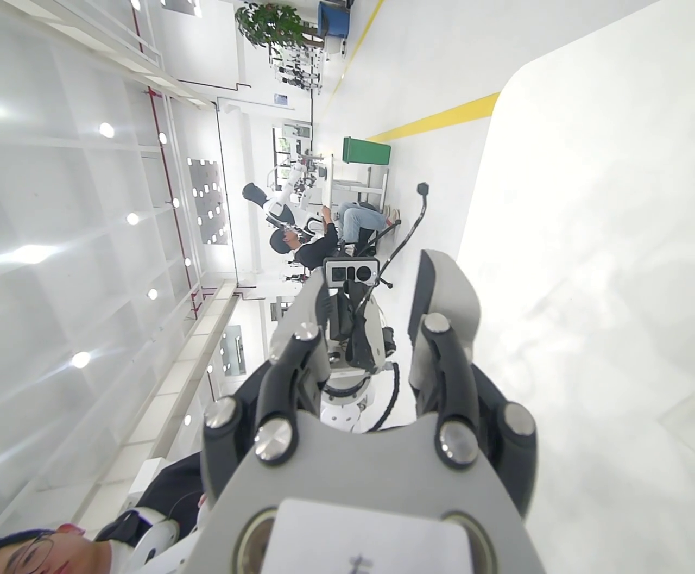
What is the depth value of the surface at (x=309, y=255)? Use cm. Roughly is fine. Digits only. 213
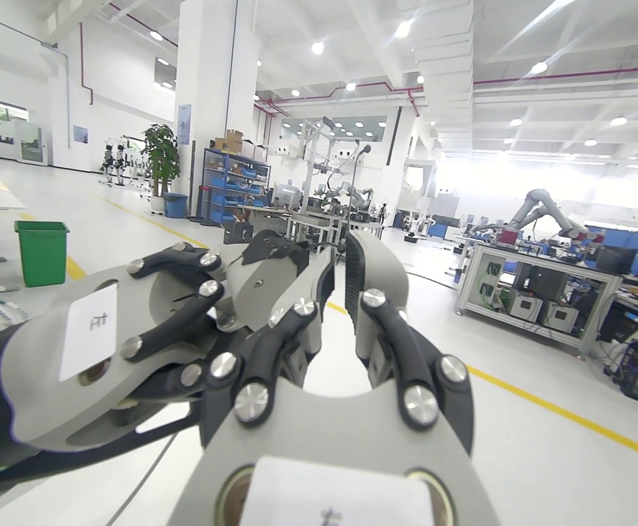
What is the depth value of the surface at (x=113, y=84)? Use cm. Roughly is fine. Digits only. 545
